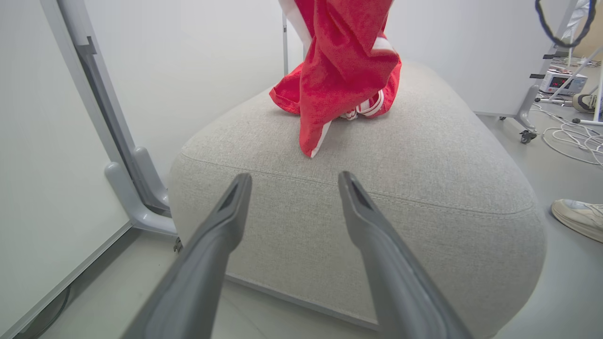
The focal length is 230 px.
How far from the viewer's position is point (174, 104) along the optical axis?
2.227 feet

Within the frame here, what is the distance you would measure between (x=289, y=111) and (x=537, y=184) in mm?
961

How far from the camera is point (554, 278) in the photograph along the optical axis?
498 millimetres

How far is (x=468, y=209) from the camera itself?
247 millimetres

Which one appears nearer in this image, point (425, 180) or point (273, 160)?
point (425, 180)

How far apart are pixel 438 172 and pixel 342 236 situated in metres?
0.140

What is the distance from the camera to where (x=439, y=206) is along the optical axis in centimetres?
25.3

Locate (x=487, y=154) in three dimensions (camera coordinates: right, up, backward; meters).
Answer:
(0.252, 0.010, -0.305)

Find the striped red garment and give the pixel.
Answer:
(371, 105)

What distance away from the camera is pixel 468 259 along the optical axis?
0.243m

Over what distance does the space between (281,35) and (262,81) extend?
0.336 metres

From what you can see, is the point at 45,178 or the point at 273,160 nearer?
the point at 273,160

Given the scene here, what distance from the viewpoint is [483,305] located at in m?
0.259

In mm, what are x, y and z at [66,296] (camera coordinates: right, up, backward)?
(-528, -303, -481)

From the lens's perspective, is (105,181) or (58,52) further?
(105,181)

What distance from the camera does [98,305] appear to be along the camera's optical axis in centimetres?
47.6

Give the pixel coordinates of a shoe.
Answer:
(576, 216)

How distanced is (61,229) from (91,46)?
373 mm

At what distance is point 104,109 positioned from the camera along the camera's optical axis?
1.630 ft
